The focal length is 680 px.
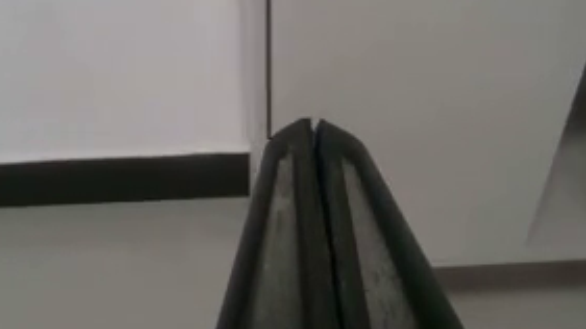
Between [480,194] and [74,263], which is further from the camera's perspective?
[74,263]

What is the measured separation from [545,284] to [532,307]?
0.027 meters

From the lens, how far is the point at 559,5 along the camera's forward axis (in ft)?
1.324

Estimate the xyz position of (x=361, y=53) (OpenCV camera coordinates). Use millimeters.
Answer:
(40, -67, 410)

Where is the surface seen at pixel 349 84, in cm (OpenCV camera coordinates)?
(3.3, -5.0, 42.3)

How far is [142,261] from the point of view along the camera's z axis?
656 mm

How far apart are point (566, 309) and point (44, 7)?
0.550 m

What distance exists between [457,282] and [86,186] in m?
0.380

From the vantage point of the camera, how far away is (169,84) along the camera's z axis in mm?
641

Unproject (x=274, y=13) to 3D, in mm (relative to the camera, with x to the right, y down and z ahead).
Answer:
(-12, -86, 387)

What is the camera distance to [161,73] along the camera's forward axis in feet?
2.080

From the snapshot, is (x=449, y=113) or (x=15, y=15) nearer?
(x=449, y=113)

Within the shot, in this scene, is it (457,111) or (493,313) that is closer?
(457,111)

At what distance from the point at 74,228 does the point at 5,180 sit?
8.4 centimetres

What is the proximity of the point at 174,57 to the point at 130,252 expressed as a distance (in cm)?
19.7

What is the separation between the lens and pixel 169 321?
2.008 feet

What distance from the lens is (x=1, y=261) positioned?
0.648 meters

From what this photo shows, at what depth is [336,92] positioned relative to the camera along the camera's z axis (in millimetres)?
426

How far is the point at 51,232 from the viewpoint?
2.214ft

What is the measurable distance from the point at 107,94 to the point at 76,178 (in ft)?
0.327

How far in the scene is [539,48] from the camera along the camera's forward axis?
42.0 centimetres
